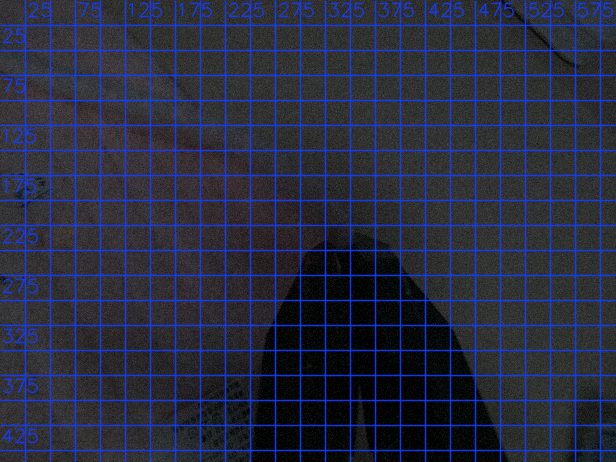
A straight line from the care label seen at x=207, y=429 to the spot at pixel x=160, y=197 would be 60 mm long.
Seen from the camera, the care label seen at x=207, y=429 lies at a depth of 87 mm.
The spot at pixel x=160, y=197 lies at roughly 103 mm from the camera.
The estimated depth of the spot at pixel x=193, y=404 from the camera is 88 mm.
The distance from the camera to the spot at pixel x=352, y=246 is 86 mm.
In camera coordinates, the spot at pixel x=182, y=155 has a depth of 108 mm.
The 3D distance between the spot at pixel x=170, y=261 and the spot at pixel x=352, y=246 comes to 47 mm.
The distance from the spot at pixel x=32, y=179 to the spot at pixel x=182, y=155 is 38 mm.
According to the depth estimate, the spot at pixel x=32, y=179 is 98 mm from the camera.
